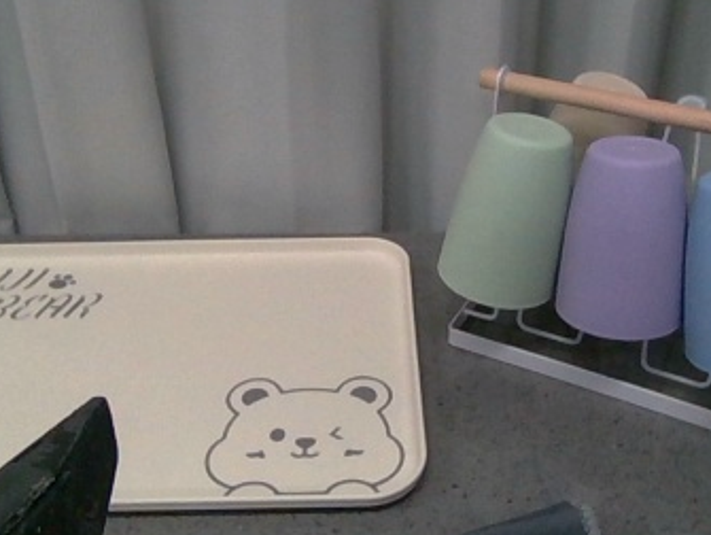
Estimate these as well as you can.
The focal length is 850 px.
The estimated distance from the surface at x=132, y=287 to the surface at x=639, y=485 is 0.396 m.
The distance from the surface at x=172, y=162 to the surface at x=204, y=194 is 0.037 m.
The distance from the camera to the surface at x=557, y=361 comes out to 0.556 m.
